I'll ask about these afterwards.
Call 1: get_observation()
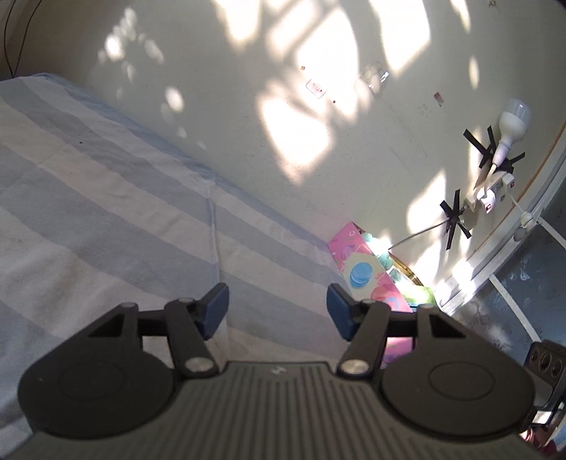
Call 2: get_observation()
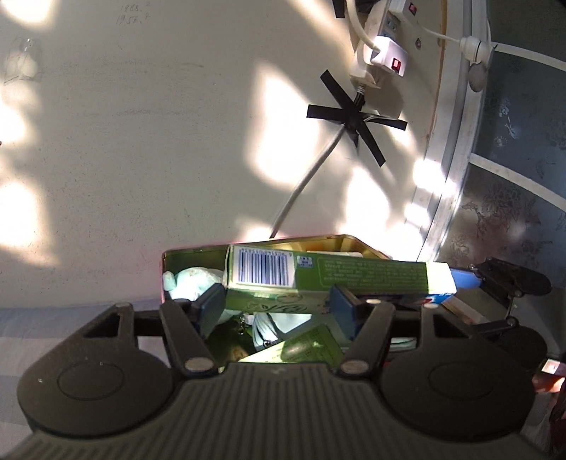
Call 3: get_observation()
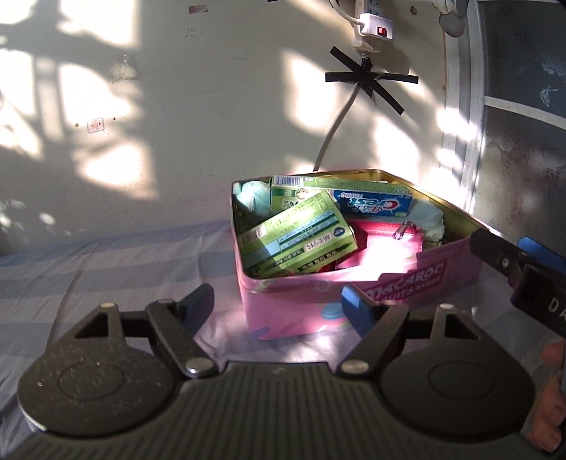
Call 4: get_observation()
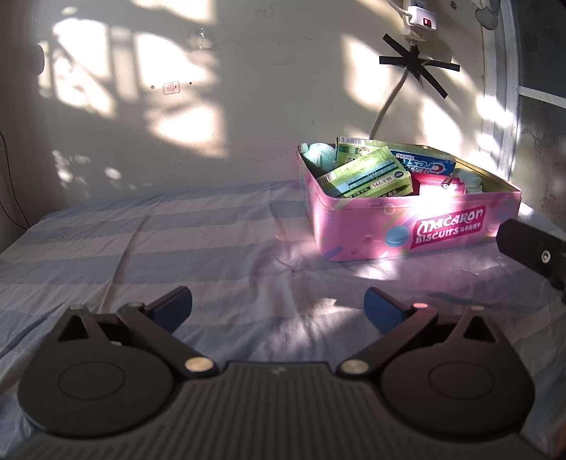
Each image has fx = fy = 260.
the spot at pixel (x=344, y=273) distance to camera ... 25.6 cm
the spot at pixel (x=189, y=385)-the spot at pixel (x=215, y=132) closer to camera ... the spot at pixel (x=189, y=385)
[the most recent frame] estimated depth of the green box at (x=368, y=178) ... 29.9 cm
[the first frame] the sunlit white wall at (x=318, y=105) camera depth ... 39.8 cm
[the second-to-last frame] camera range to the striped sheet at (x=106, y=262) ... 35.8 cm
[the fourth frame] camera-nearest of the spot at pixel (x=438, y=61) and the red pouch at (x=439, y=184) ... the red pouch at (x=439, y=184)
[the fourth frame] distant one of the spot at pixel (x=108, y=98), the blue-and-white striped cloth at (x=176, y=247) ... the spot at pixel (x=108, y=98)
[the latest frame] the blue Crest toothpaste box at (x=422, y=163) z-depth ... 35.7 cm
